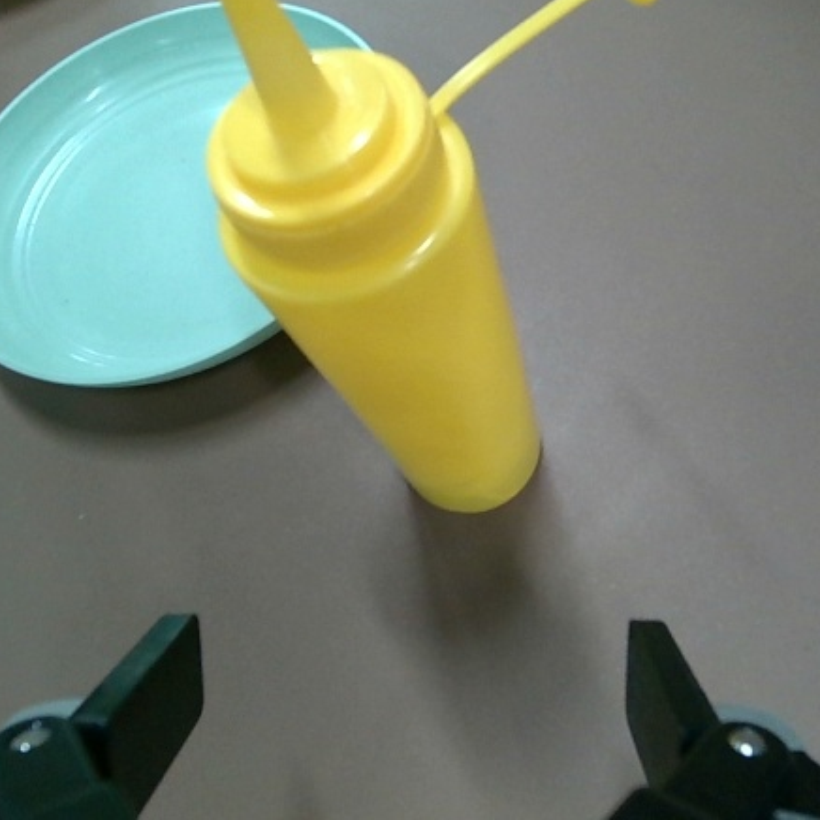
Operator: Using the mint-green plate seen at (x=85, y=275) as the anchor, say whether the yellow squeeze bottle seen at (x=354, y=228) is right or left of it in the image.
Robot: right
Operator: Would the fingertips go beyond being level with the mint-green plate seen at (x=85, y=275) if the gripper moved 9 centimetres the way it points? True or false?
Robot: false
Operator: is the yellow squeeze bottle seen at (x=354, y=228) farther from the camera than the mint-green plate seen at (x=85, y=275) or closer? one word please
Robot: closer
Operator: To widen the gap from the yellow squeeze bottle seen at (x=354, y=228), which vertical direction should the gripper move in the picture?
Robot: down
